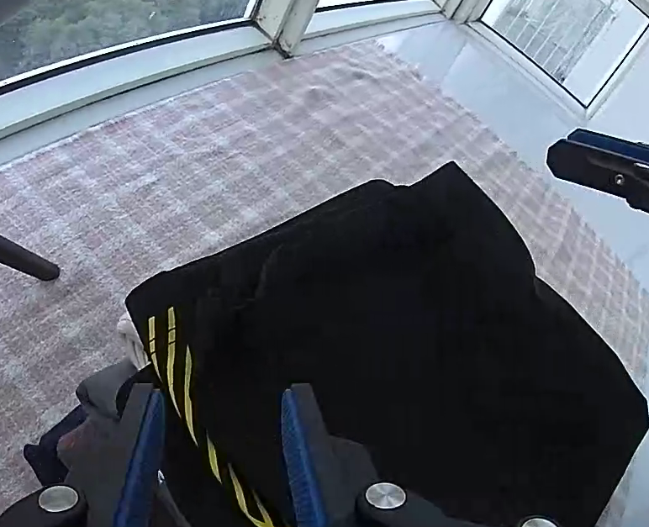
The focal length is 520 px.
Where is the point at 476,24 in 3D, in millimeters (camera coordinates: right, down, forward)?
(370, -537, 1055)

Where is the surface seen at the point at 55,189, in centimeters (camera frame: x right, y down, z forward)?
(-21.0, -5.9, 36.1)

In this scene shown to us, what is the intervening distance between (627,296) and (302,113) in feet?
1.81

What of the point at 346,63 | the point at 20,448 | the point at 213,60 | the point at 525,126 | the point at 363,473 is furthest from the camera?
the point at 525,126

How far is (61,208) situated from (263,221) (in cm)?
17.1

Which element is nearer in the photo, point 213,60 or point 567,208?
point 213,60

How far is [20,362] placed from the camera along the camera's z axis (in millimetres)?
278

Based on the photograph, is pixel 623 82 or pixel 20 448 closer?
pixel 20 448

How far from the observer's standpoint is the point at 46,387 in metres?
0.28

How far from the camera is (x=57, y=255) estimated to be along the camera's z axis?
1.088 ft

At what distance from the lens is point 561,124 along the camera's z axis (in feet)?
3.10

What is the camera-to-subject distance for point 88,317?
1.045ft

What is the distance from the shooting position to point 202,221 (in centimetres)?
41.1

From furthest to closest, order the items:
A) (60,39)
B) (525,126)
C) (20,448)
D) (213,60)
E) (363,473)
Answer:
(525,126) → (213,60) → (60,39) → (20,448) → (363,473)

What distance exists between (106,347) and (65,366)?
0.03m

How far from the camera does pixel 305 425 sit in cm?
9.6

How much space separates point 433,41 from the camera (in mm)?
900

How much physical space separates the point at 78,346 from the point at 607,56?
3.607 ft

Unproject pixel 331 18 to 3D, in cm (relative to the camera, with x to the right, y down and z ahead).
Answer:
(2.5, -39.2, 76.0)

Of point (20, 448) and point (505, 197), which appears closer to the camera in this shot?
point (20, 448)

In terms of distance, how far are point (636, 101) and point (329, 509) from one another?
1.12 metres

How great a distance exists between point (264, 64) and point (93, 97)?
9.17 inches

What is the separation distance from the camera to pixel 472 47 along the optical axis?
98.5 cm
